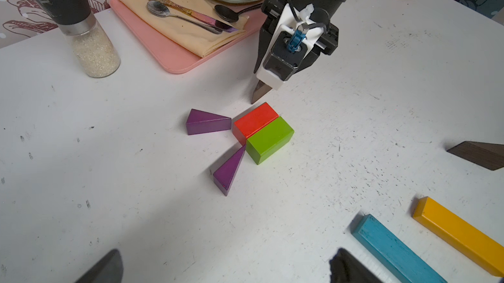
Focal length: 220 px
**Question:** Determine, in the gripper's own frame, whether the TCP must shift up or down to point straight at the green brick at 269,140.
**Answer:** Down

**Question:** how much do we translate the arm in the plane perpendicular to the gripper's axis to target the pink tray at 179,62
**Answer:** 8.3 centimeters left, 2.2 centimeters up

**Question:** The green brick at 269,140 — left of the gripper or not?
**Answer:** No

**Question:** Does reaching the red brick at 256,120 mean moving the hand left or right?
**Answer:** Right

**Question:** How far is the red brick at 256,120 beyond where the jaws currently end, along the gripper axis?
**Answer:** About 21.6 centimeters

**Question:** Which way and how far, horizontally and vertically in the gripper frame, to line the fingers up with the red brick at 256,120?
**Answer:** 4.2 centimeters right, 3.1 centimeters down

